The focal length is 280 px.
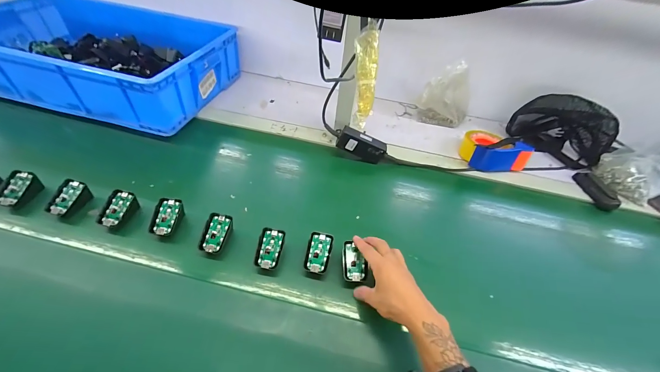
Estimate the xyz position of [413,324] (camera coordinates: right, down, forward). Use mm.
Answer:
(106, 176, 354)

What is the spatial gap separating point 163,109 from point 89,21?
72.0 centimetres

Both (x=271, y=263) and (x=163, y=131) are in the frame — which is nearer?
(x=271, y=263)

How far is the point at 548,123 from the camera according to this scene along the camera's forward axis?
82.2 cm

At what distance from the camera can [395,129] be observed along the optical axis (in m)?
0.800

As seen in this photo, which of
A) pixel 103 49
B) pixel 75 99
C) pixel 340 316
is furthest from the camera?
pixel 103 49

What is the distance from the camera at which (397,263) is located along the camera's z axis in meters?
0.436

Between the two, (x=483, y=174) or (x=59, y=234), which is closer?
(x=59, y=234)

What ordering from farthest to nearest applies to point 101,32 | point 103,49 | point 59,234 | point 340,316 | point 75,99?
point 101,32, point 103,49, point 75,99, point 59,234, point 340,316

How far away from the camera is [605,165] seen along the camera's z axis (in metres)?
0.732

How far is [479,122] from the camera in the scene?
860mm

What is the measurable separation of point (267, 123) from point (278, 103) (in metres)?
0.121

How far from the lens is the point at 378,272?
0.414 m

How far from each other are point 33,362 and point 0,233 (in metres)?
0.228

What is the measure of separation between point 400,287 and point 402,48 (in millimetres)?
854

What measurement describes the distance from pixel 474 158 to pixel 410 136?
0.586 feet

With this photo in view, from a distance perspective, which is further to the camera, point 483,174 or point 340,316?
point 483,174

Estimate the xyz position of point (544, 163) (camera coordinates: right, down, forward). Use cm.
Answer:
(59.7, -6.3, 77.7)

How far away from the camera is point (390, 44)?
965mm

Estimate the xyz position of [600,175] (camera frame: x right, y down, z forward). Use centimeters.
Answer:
(70.7, -2.8, 73.1)

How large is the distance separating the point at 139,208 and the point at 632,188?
1.109 m

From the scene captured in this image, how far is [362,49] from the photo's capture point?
208 millimetres

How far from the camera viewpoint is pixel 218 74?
31.59 inches
